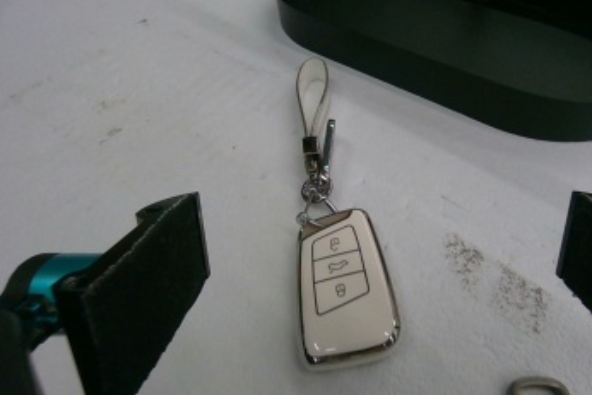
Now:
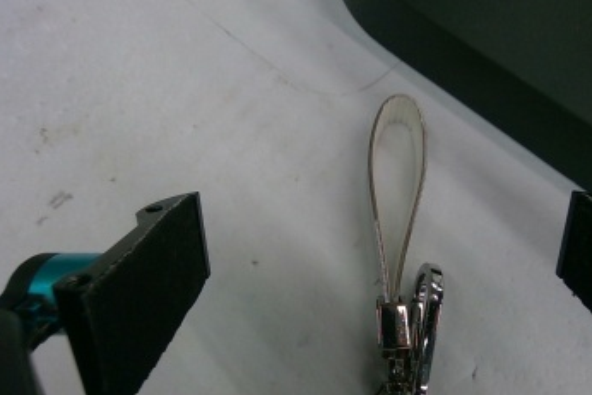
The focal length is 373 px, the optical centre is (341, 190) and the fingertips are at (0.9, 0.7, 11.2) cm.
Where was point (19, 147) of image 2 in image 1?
[87, 112]
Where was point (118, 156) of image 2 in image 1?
[150, 109]
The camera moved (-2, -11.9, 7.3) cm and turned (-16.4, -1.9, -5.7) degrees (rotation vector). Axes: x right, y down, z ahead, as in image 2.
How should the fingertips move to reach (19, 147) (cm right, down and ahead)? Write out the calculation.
In image 1: (87, 112)
Lens distortion: small
Without the rotation = (87, 112) rotated by (16.4, 1.9, 5.7) degrees = (91, -35)
Shift in y = -35 − 147 = -182 px
Pixels from centre = -35 − 190 = -225 px
Depth = (focal length × move down − pixels from centre × move ahead) ÷ shift = (373 × (-11.9) − (-225) × 7.3) ÷ (-182) = (-4438.7 − (-1642.5)) ÷ (-182) = -2796.2 ÷ (-182) = 15.4 cm
Right of the camera = (x − centre x) × depth ÷ focal length = (19 − 341) × 15.4 ÷ 373 = -13.3 cm
Down from the camera = (y − centre y) × depth ÷ focal length = (147 − 190) × 15.4 ÷ 373 = -1.8 cm
From the fingertips = (right, down, depth) − fingertips = (-13.3, -1.8, 15.4) − (0.9, 0.7, 11.2) = (-14.2, -2.5, 4.2) cm
Is that point where the fingertips would close? no
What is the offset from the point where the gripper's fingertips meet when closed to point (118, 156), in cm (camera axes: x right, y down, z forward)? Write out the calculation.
In image 1: (150, 109)
Lens distortion: small
Without the rotation = (150, 109) rotated by (16.4, 1.9, 5.7) degrees = (159, -32)
Shift in y = -32 − 156 = -188 px
Pixels from centre = -32 − 190 = -222 px
Depth = (focal length × move down − pixels from centre × move ahead) ÷ shift = (373 × (-11.9) − (-222) × 7.3) ÷ (-188) = (-4438.7 − (-1620.6)) ÷ (-188) = -2818.1 ÷ (-188) = 15.0 cm
Right of the camera = (x − centre x) × depth ÷ focal length = (118 − 341) × 15.0 ÷ 373 = -9.0 cm
Down from the camera = (y − centre y) × depth ÷ focal length = (156 − 190) × 15.0 ÷ 373 = -1.4 cm
From the fingertips = (right, down, depth) − fingertips = (-9.0, -1.4, 15.0) − (0.9, 0.7, 11.2) = (-9.9, -2.1, 3.8) cm
Is that point where the fingertips would close? no
